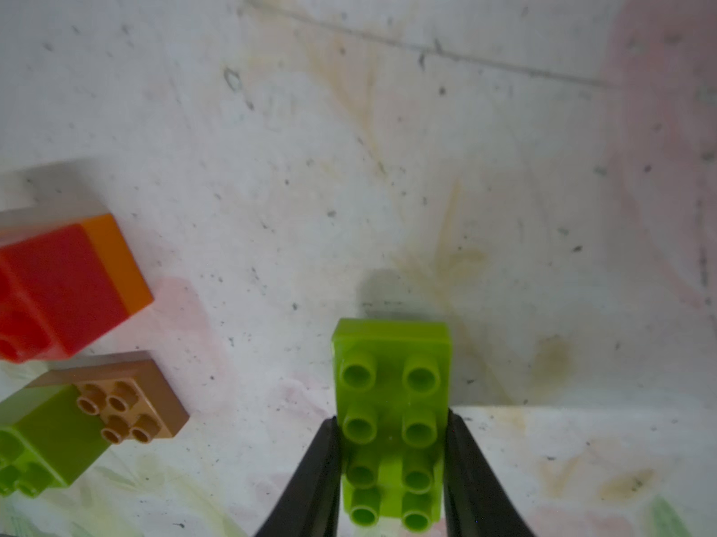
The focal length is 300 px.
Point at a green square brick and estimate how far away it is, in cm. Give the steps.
Pixel: (393, 356)
Edge pixels: (338, 422), (445, 428)
Size in pixels = √((445 − 338)² + (428 − 422)²) = 107 px
Actual size ≈ 3.0 cm
Distance from the camera = focal length × actual size ÷ size in pixels = 300 × 3.0 ÷ 107 = 8.4 cm
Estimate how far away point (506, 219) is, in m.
0.078
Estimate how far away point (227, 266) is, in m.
0.098
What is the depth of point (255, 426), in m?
0.129
